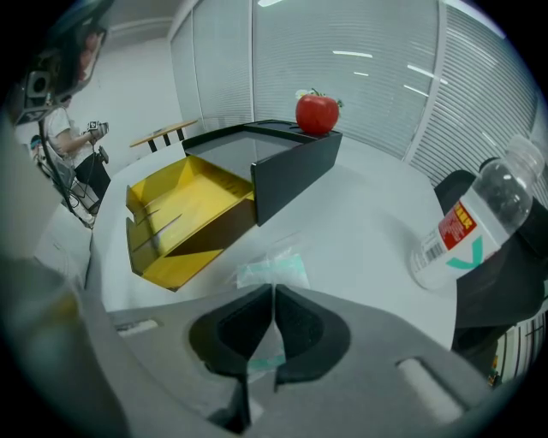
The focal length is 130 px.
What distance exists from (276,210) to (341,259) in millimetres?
100

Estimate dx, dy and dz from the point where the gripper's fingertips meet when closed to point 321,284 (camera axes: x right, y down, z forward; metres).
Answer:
(0.053, 0.010, 0.007)

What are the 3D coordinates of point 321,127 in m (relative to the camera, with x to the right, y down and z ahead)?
(0.082, -0.159, 0.189)

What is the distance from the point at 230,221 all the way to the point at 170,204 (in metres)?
0.147

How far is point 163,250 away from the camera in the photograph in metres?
0.128

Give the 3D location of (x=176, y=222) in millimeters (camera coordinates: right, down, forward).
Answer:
(-136, 4, 156)

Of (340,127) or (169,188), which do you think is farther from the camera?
(340,127)

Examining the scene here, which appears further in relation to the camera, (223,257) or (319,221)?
(319,221)

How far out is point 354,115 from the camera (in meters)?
0.497

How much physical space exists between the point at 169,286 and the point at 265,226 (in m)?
0.122

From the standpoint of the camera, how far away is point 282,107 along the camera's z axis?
727 mm

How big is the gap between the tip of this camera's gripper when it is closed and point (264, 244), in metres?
0.045

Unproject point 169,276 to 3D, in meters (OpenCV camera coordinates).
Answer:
(-0.090, 0.050, 0.089)

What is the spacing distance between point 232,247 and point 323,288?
10.4 cm

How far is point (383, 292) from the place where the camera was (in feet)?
0.333

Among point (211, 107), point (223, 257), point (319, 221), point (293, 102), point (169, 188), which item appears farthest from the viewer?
point (211, 107)

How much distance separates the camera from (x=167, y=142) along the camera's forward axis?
1373 mm

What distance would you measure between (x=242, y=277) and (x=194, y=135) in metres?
2.751

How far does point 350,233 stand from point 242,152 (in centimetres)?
18.4

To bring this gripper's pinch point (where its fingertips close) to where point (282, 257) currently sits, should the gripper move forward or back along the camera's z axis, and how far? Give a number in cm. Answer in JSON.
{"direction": "forward", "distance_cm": 2.8}

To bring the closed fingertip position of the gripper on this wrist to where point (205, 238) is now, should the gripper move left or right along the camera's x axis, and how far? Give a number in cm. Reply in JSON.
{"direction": "left", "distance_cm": 5.4}

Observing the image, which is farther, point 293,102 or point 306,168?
point 293,102

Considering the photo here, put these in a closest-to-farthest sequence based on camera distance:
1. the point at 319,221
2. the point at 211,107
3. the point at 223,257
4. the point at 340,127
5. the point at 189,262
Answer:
the point at 189,262
the point at 223,257
the point at 319,221
the point at 340,127
the point at 211,107

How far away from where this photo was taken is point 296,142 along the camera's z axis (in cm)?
20.3

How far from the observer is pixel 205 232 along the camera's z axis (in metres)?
0.103

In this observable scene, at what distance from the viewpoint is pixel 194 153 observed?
180 millimetres

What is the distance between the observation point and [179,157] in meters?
0.338
